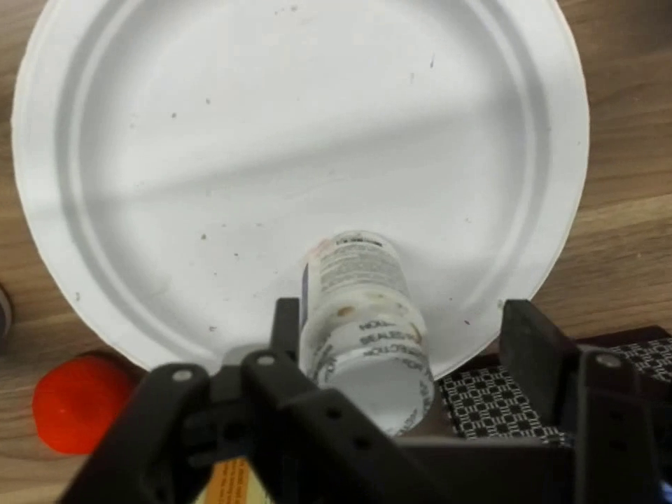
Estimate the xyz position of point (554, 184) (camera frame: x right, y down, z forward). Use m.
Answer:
(0.088, -0.027, 0.213)

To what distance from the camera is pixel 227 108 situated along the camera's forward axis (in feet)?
0.663

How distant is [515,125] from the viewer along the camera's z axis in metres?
0.208

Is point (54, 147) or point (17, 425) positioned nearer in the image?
point (54, 147)

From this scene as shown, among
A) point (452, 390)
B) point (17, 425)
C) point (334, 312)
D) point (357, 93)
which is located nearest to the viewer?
point (334, 312)

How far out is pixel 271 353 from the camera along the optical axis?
0.123 meters

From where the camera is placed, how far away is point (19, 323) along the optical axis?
24.0 centimetres

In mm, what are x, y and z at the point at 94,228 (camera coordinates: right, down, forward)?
(-96, -9, 199)

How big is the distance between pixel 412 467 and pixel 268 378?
0.044 metres

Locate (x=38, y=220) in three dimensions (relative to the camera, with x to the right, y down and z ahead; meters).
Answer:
(-0.117, -0.012, 0.195)

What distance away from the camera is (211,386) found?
0.116 metres

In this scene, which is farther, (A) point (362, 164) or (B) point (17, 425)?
(B) point (17, 425)

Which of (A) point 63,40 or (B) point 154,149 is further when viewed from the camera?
(B) point 154,149

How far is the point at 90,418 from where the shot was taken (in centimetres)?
21.5

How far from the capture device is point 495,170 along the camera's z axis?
0.218 m

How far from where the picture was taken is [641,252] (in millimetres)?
243

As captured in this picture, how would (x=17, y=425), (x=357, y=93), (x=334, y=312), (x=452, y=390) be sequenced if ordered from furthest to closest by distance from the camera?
(x=17, y=425) → (x=452, y=390) → (x=357, y=93) → (x=334, y=312)

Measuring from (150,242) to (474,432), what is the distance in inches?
6.13

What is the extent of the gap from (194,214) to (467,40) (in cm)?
12.9

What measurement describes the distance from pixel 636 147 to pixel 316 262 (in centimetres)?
14.2

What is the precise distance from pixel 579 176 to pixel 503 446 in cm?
14.7

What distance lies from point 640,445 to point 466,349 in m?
0.148

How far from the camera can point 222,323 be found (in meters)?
0.236
